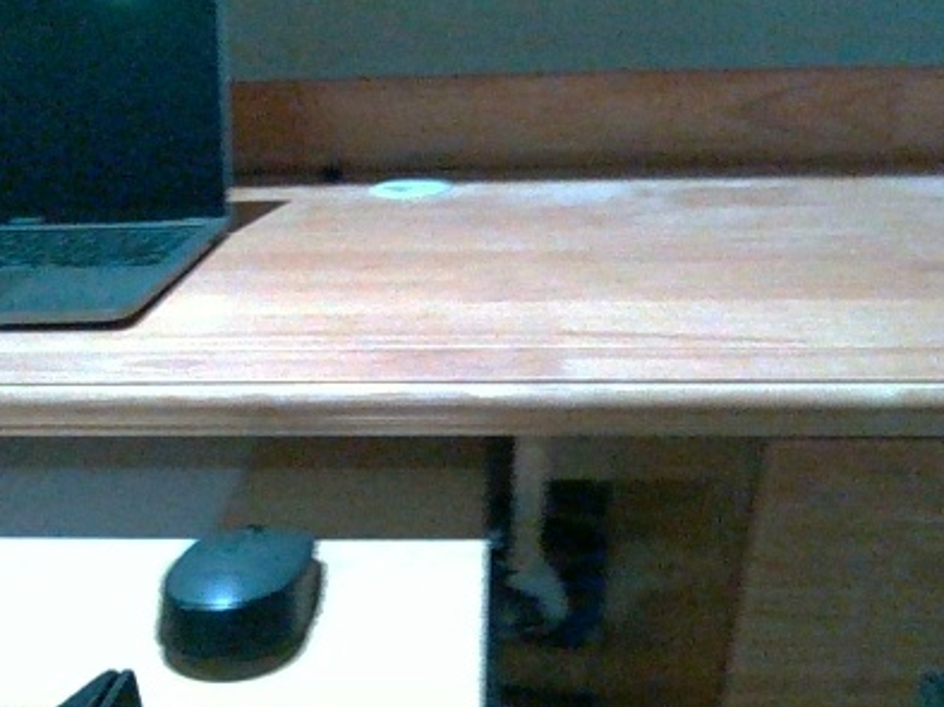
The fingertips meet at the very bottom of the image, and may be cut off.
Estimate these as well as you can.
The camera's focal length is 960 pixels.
The distance separating the mouse from the fingertips is 27.7 cm.
